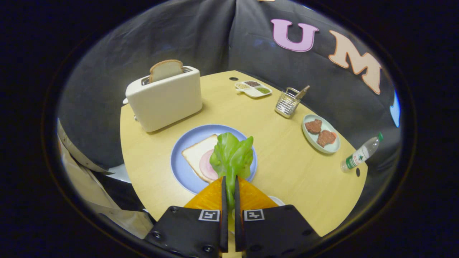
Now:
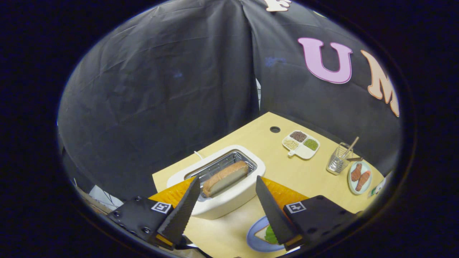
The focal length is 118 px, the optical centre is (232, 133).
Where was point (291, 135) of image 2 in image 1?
[245, 82]
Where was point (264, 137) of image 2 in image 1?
[221, 81]
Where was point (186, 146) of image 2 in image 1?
hidden
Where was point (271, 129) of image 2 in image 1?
[231, 78]
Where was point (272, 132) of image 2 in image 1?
[230, 80]
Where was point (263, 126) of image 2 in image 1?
[224, 76]
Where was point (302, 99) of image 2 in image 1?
[265, 61]
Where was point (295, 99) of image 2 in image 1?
[258, 61]
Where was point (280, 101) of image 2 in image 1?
[246, 62]
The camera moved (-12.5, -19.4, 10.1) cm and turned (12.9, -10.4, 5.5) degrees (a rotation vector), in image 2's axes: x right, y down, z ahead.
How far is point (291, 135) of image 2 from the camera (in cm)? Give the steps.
Match in image 1: (245, 82)
Lens distortion: too large to triangulate
Estimated depth ≈ 50.2 cm
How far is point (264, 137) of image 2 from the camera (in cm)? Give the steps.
Match in image 1: (221, 81)
Lens distortion: too large to triangulate
Estimated depth ≈ 54.1 cm
